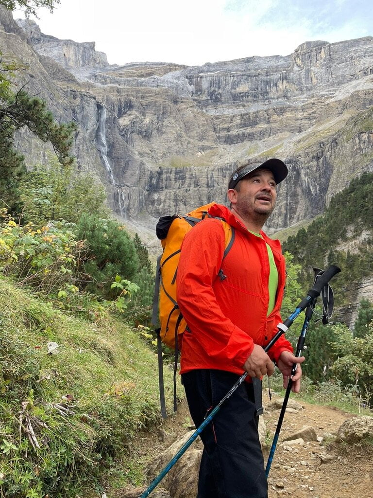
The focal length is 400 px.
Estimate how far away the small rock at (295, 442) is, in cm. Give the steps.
Opposite edges: (283, 442), (304, 441)
True span ≈ 26.7 cm
Apparent span = √((304 − 283)² + (442 − 441)²) = 21 px
Depth = focal length × true span / apparent span = 400 × 26.7 / 21 = 508.6 cm
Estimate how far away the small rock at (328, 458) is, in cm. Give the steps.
Opposite edges: (320, 461), (335, 456)
True span ≈ 17.6 cm
Apparent span = √((335 − 320)² + (461 − 456)²) = 16 px
Depth = focal length × true span / apparent span = 400 × 17.6 / 16 = 440.0 cm
